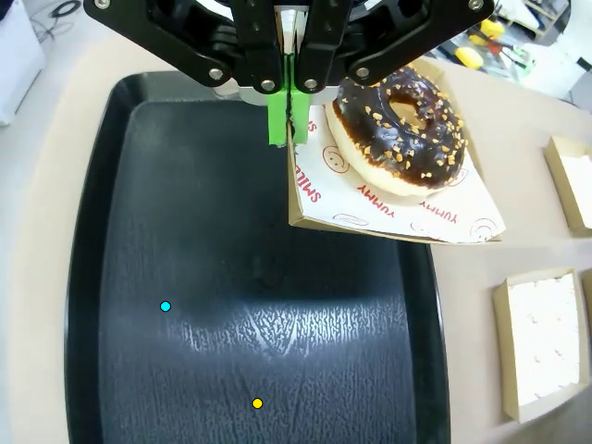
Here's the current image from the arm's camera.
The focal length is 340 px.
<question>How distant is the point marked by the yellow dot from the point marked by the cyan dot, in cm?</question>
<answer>10.1</answer>
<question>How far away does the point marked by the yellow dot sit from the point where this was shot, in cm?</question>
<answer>21.9</answer>
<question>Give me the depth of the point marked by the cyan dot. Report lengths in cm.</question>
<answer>23.6</answer>
